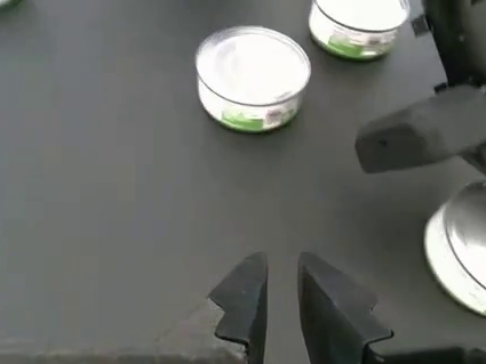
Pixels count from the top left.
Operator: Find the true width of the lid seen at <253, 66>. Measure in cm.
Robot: Roughly 8.5 centimeters
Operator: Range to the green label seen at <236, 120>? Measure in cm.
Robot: Roughly 27.7 centimeters
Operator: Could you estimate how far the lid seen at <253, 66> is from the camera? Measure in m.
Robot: Roughly 0.277 meters
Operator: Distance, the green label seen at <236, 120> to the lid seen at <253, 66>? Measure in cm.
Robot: Roughly 4.3 centimeters
